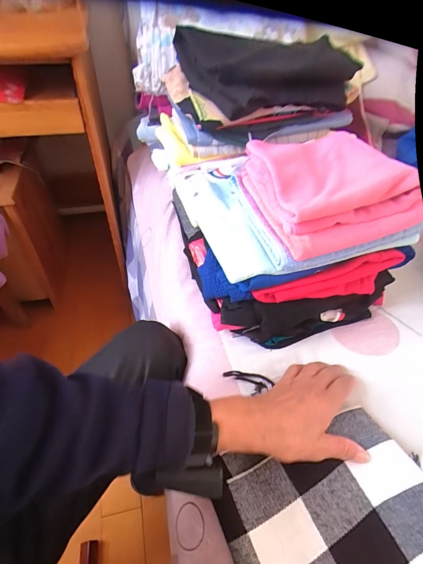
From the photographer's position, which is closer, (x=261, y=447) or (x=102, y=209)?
(x=261, y=447)

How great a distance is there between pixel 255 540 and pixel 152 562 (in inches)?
20.11

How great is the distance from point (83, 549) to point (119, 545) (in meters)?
0.07

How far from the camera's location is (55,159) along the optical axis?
108.7cm

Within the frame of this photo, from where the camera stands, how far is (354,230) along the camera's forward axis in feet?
1.23

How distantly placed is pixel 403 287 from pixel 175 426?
19.01 inches

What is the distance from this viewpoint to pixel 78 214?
137.2 cm

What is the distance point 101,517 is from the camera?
0.70 meters

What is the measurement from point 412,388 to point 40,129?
0.83m

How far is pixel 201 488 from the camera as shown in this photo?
1.038 ft

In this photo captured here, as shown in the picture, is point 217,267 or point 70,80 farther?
point 70,80

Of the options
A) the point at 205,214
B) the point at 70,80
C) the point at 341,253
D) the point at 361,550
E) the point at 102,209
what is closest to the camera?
the point at 361,550

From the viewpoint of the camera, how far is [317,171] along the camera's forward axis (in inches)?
16.20

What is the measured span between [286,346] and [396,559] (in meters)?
0.24

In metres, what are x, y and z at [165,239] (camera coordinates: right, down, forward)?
(-0.100, -0.091, 0.687)

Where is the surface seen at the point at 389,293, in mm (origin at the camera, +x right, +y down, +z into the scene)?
(310, 20, 551)

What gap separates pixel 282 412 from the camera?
1.118 feet

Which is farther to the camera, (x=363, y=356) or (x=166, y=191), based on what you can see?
(x=166, y=191)

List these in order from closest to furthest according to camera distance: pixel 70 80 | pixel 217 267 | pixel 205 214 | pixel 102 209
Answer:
1. pixel 217 267
2. pixel 205 214
3. pixel 70 80
4. pixel 102 209

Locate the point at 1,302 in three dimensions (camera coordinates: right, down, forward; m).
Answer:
(-0.654, 0.065, 0.986)

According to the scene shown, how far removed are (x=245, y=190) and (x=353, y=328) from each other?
0.894ft

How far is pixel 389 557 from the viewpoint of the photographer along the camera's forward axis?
0.30 m

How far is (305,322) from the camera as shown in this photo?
47.1 centimetres
